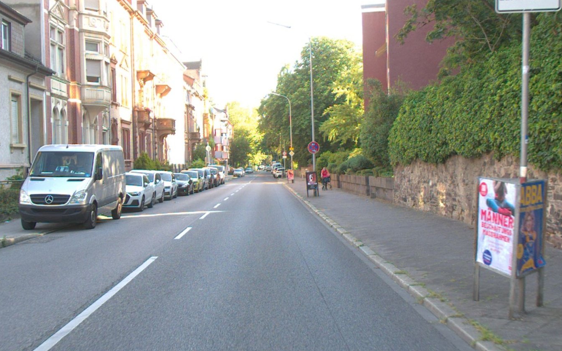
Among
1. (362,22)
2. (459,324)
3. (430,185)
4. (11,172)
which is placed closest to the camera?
(459,324)

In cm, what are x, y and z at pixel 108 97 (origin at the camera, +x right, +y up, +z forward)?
(-996, 428, 3826)

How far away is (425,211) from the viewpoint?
19.2 meters

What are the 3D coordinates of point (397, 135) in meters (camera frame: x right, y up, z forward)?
(3.94, 1.32, 22.99)

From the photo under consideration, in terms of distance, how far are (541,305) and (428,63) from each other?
27.4 metres

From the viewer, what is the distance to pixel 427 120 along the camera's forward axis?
58.8 feet

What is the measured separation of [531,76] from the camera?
11.0 meters

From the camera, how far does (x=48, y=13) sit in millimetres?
31740

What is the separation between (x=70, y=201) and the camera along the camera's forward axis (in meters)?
17.6

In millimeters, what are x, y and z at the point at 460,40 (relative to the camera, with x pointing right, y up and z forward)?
(4642, 3353, 17592)

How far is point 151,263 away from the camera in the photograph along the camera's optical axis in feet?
35.8

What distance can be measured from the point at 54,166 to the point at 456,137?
38.0 feet

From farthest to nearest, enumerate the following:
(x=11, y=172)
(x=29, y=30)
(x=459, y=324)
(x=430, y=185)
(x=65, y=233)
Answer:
(x=29, y=30) → (x=11, y=172) → (x=430, y=185) → (x=65, y=233) → (x=459, y=324)

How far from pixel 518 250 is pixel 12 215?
1553 centimetres

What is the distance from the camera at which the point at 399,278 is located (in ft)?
31.3

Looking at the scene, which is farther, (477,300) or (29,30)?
(29,30)

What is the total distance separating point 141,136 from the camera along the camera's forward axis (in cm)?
5398

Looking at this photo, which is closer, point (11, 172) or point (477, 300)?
point (477, 300)

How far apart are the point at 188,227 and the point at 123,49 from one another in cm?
3479

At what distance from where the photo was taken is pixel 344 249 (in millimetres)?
12811

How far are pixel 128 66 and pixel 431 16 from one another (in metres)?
39.5

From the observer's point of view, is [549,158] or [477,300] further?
[549,158]

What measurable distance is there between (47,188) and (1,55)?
9393 mm
